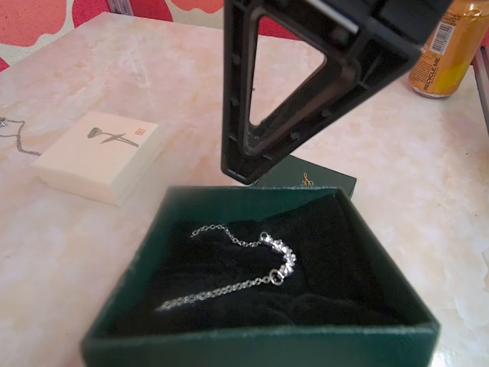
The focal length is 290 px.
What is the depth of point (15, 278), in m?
0.248
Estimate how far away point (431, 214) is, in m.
0.284
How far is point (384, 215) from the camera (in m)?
0.284
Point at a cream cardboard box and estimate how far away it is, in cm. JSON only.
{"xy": [94, 165], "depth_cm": 28.2}
